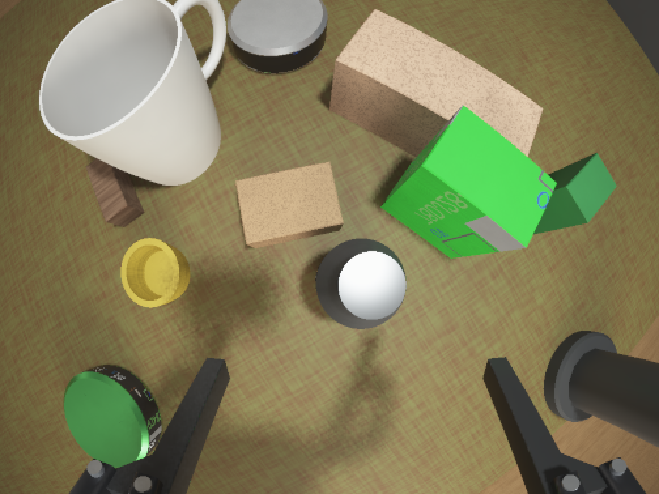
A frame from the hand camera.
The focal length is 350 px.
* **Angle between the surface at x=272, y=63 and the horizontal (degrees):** 90
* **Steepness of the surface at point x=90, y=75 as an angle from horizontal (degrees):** 88
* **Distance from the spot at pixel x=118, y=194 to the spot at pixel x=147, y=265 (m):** 0.060
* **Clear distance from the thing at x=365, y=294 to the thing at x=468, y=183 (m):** 0.037
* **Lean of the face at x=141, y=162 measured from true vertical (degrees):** 3
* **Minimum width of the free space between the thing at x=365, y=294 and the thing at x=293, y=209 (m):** 0.014
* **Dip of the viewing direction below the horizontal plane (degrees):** 85
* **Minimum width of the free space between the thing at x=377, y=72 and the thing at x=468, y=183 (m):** 0.008
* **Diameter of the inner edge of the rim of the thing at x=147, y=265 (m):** 0.039
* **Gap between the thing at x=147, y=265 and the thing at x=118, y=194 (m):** 0.028
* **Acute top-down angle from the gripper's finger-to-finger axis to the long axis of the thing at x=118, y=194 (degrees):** 57
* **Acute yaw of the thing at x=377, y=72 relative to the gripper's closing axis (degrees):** 28
